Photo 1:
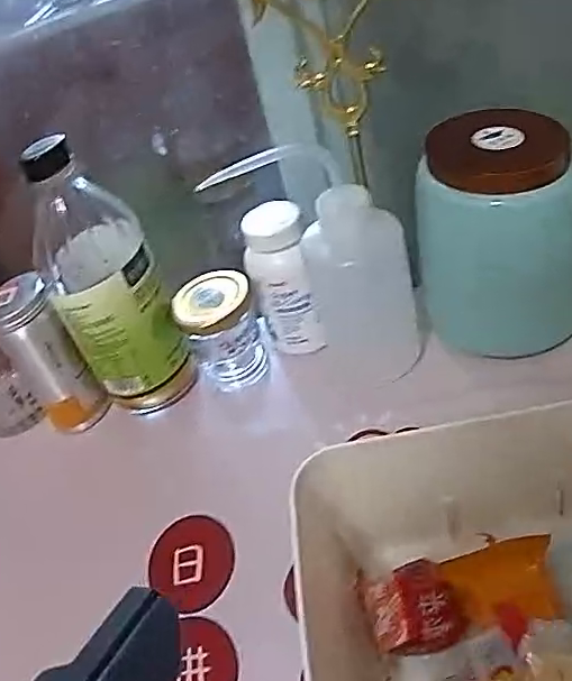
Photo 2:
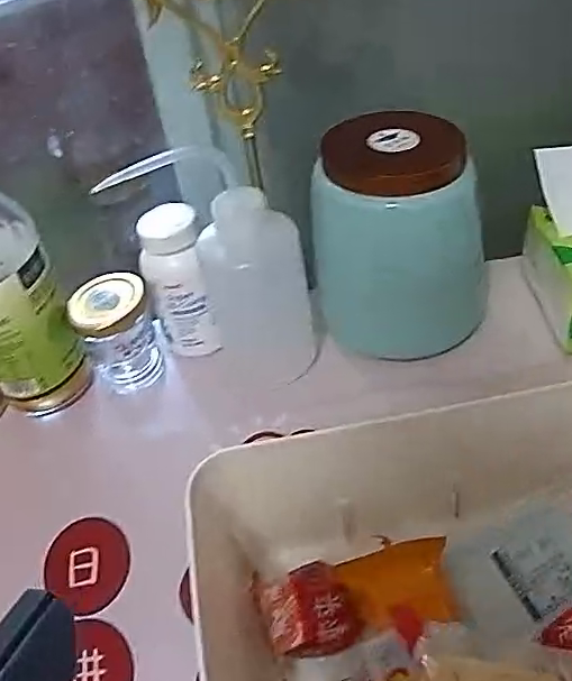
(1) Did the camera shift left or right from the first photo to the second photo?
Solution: right
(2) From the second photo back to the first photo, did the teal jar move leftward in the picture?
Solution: no
